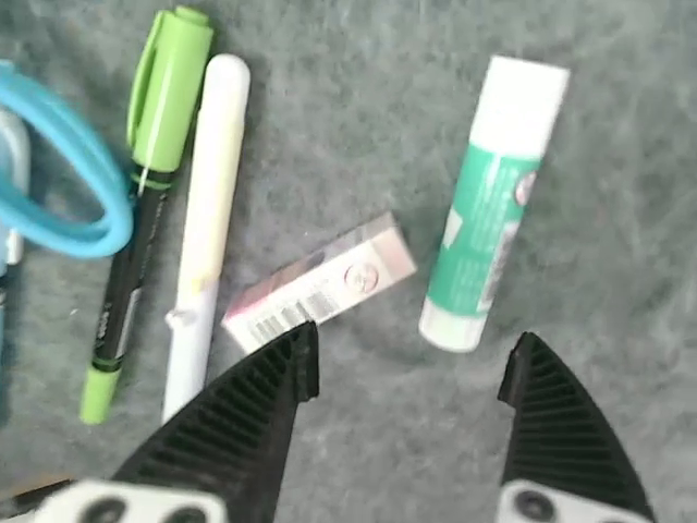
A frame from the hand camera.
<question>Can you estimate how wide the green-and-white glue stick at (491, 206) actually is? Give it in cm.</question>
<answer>2.1 centimeters</answer>
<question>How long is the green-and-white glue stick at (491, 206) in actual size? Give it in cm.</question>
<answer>8.7 centimeters</answer>
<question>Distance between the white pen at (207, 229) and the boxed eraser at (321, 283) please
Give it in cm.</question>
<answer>3.8 centimeters</answer>
